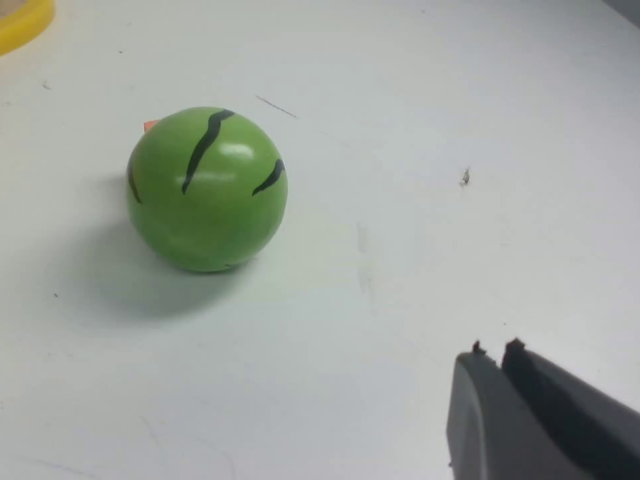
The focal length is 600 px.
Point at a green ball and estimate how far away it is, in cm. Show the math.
Pixel: (207, 169)
Opposite edges: (207, 107), (207, 271)
Size in the image = 271 - 107 = 164 px
Physical size: about 7.4 cm
Depth = focal length * physical size / size in the image = 600 * 7.4 / 164 = 27.1 cm
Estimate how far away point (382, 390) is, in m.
0.253
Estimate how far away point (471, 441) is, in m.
0.087
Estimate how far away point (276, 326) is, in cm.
27.6
